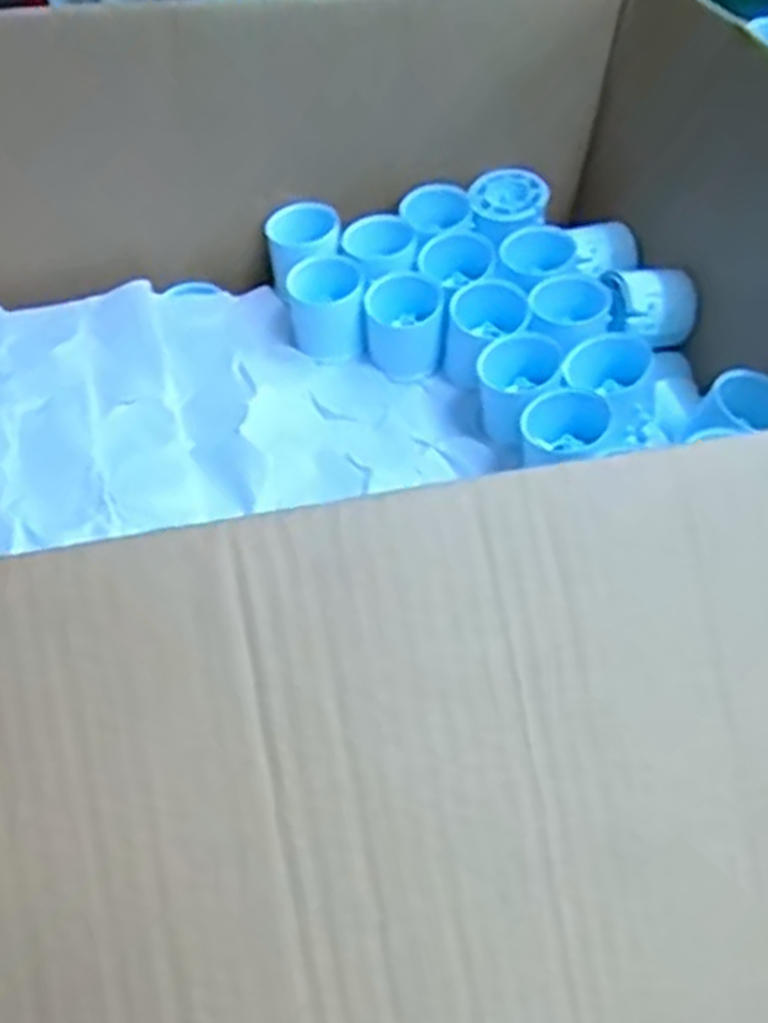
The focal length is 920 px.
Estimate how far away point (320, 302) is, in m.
0.622
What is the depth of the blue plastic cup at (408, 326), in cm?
64.0
